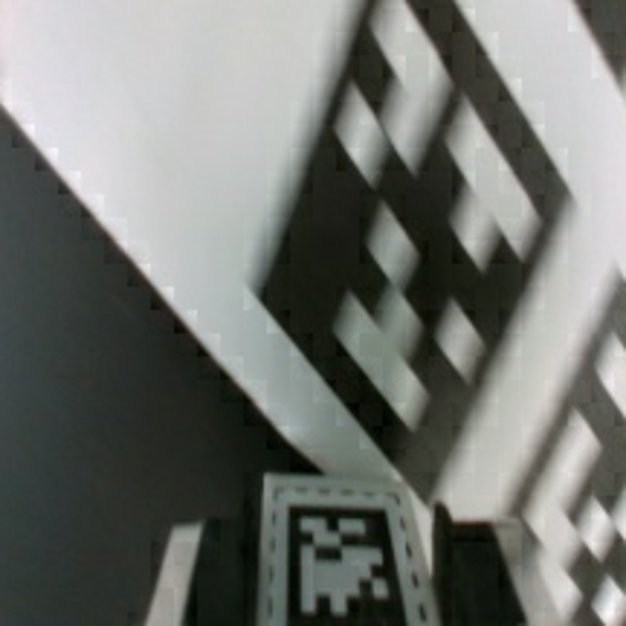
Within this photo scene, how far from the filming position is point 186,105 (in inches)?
3.40

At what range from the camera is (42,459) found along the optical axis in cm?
9.8

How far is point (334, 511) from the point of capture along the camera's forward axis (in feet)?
0.260

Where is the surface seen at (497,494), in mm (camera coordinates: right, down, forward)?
(42, 23, 105)

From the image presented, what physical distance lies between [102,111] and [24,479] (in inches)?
1.90

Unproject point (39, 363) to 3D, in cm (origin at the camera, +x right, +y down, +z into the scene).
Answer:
(-5.6, 0.6, 9.4)

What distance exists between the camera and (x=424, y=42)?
86 mm

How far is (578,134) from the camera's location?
3.58 inches

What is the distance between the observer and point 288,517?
0.255 ft

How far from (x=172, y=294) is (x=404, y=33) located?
0.054 meters

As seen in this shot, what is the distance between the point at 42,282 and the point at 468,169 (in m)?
0.085

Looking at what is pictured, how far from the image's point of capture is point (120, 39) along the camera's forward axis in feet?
0.275

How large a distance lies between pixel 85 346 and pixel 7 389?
0.057ft

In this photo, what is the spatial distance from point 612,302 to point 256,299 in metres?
0.076

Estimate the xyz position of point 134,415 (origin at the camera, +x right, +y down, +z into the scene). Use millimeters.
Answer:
(-37, 12, 97)

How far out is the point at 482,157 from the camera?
0.298 feet

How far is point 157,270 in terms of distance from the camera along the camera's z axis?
9.2cm
